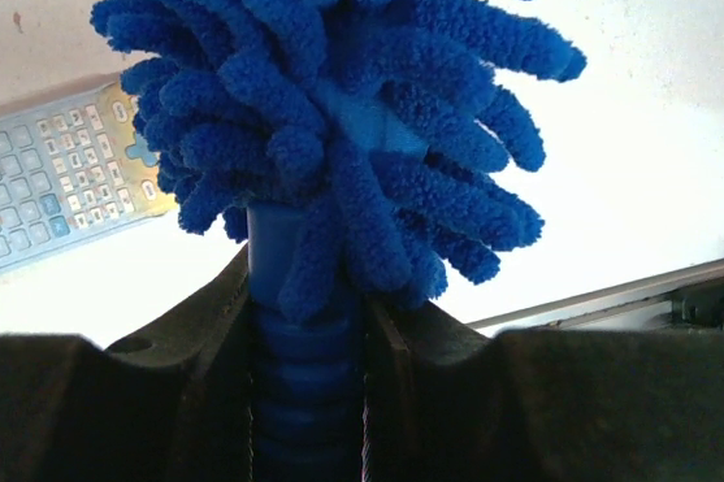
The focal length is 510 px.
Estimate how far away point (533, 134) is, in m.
0.092
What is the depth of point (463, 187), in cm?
8.9
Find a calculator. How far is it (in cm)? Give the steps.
Location: (55, 176)
Edge pixels: (28, 109), (77, 245)
Span in pixels = √((77 - 28)² + (245 - 109)²) = 145 px
True span ≈ 7.8 cm
Distance from the camera = focal length · true span / span in pixels = 510 · 7.8 / 145 = 27.4 cm
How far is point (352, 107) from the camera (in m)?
0.090
